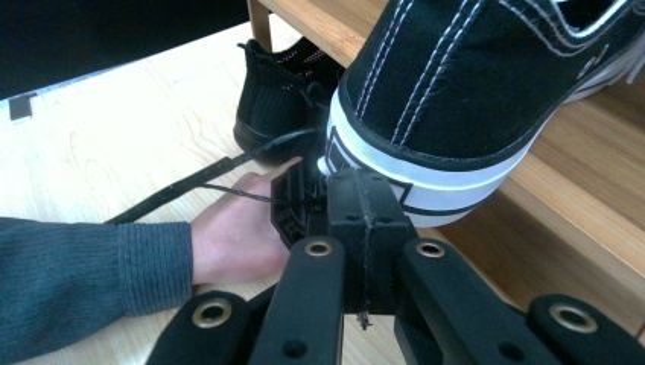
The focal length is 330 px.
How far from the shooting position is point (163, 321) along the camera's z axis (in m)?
0.28

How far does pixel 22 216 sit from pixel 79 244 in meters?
0.18

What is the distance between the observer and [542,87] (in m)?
0.11

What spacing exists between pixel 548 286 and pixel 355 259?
1.022 feet

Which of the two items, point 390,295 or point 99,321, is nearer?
point 390,295

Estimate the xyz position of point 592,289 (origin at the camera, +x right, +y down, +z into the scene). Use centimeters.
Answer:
(25.2, 10.0, 30.5)

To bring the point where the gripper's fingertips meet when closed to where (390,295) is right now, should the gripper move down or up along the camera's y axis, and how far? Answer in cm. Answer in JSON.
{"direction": "down", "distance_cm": 2.2}

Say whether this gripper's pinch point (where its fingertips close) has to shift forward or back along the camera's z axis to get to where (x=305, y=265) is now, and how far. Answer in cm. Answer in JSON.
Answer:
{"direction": "back", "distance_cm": 4.5}

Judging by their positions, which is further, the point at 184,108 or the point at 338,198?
the point at 184,108

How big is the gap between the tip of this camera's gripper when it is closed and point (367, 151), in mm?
37

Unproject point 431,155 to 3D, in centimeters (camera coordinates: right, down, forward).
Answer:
(4.3, -1.0, 13.1)

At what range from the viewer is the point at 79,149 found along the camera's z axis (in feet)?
1.27

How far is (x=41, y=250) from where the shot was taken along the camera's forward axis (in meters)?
0.22

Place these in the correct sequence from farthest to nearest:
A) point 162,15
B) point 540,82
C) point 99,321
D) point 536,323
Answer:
point 162,15 → point 99,321 → point 540,82 → point 536,323

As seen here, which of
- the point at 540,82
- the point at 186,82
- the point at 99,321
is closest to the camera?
the point at 540,82

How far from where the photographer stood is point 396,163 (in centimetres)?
13.7

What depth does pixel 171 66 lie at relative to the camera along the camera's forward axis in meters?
0.49

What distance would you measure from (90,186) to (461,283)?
0.41 m

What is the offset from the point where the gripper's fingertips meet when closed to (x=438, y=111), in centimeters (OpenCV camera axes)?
(3.4, -3.2, 0.7)

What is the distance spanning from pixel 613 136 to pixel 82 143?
49.2cm

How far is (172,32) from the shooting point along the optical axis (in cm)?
106.1

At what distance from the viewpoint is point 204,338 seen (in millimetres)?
52

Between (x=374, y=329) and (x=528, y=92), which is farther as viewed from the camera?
(x=374, y=329)

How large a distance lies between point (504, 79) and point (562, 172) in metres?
0.07

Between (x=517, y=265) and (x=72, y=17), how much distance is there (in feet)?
3.75

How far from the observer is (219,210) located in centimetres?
26.3

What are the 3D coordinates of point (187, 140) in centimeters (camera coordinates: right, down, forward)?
(-16.3, -5.0, 40.2)
